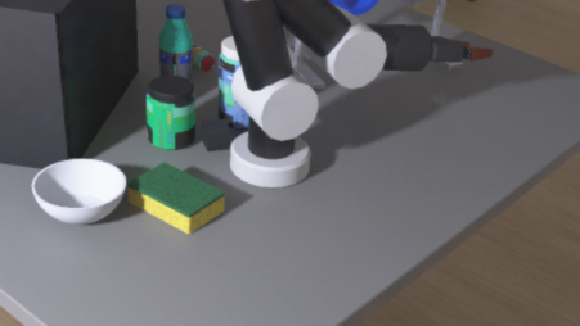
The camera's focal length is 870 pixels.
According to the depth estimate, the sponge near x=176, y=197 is 116.2 cm from the camera.
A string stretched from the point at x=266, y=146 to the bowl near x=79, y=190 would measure 26.5 cm.
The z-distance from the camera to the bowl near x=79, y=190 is 119.9 cm.
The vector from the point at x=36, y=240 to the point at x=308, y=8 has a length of 46.2 cm.
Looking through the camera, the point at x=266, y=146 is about 124.3 cm away.
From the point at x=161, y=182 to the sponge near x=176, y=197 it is 3.9 cm.
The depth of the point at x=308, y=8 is 116.6 cm.
